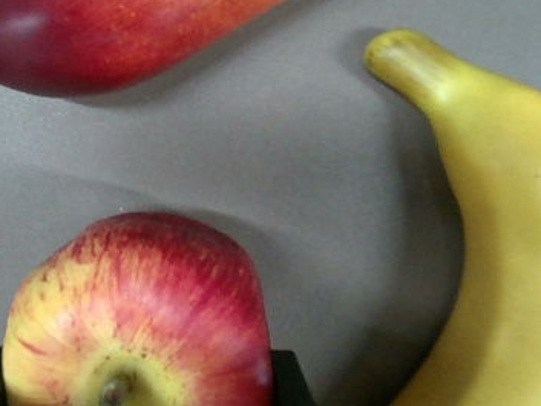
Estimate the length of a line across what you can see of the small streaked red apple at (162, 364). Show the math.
True span: about 6.1 cm
Endpoints: (4, 384), (270, 351)
Apparent span = sqrt((270 - 4)^2 + (384 - 351)^2) = 268 px
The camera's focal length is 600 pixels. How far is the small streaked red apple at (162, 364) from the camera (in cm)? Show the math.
Depth = focal length * true span / apparent span = 600 * 6.1 / 268 = 13.7 cm
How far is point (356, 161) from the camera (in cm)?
19.4
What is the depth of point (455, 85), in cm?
17.1
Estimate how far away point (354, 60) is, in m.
0.191
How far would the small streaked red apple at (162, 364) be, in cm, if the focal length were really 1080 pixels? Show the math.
Depth = focal length * true span / apparent span = 1080 * 6.1 / 268 = 24.6 cm
